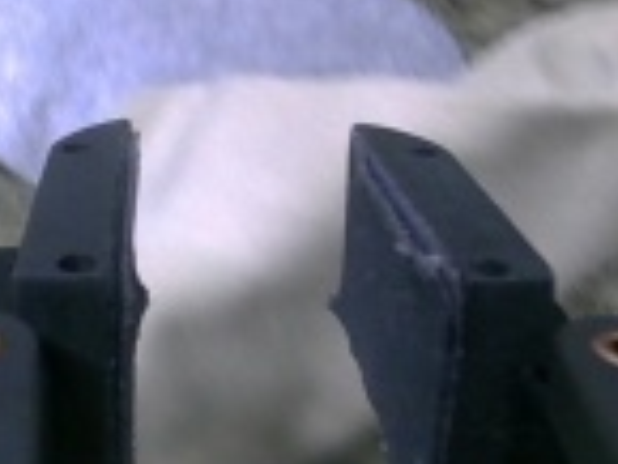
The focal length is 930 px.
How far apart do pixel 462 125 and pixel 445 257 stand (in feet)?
0.347

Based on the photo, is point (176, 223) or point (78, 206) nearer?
point (78, 206)

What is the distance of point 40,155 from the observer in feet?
0.632

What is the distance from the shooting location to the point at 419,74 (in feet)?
0.627

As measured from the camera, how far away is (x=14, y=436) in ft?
0.196

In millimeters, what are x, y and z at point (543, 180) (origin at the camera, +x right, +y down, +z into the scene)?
(42, -10, 180)

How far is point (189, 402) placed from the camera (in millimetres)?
178

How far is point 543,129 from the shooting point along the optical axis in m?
0.179

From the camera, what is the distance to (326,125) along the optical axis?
0.608 ft

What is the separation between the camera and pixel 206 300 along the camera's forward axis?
0.580ft

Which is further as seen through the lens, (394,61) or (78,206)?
(394,61)

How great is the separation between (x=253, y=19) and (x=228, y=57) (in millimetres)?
10

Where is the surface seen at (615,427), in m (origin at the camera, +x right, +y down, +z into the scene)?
(0.019, 0.013, 0.066)

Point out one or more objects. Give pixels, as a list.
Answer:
- cream sock (449, 134)

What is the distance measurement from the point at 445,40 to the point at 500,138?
0.026 metres

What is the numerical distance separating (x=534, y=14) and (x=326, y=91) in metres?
0.045

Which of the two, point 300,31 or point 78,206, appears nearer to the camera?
point 78,206

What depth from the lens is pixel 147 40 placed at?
194 millimetres
